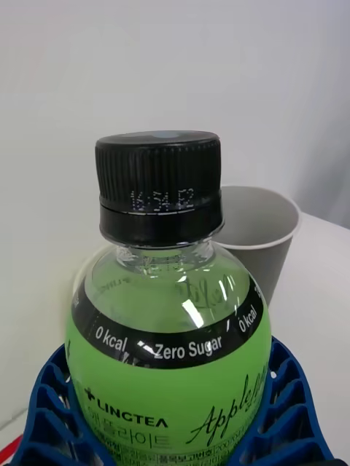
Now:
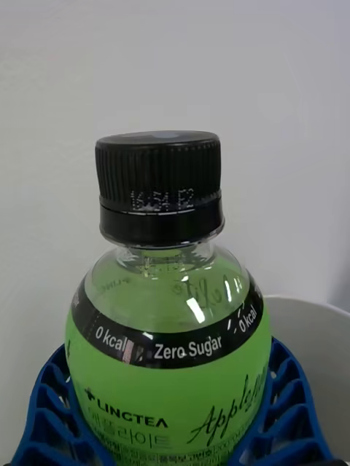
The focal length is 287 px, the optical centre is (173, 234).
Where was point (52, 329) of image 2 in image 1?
[92, 189]
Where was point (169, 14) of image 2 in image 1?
[138, 4]
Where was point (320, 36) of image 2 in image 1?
out of view
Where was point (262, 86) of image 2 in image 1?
[205, 37]
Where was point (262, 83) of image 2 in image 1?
[205, 35]
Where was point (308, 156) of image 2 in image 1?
[249, 83]
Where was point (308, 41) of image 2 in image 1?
out of view
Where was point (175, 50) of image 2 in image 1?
[143, 25]
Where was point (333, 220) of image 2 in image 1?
[279, 132]
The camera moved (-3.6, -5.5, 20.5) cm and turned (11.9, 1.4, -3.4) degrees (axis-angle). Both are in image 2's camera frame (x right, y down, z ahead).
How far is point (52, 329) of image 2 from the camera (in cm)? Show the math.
Match in image 1: (92, 189)
Lens distortion: small
Without the rotation = (92, 189) rotated by (-11.9, -1.4, 3.4) degrees = (86, 244)
Parallax in y = 244 - 329 = -85 px
Pixels from centre = 244 - 234 = 10 px
Depth = (focal length · move down - pixels from centre · move ahead) / parallax = (287 · (-5.5) - 10 · 20.5) / (-85) = (-1578.5 - 205) / (-85) = -1783.5 / (-85) = 21.0 cm
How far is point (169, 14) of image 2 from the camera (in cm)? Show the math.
Match in image 1: (138, 4)
Lens distortion: too large to triangulate
Depth by eye ≈ 20.2 cm
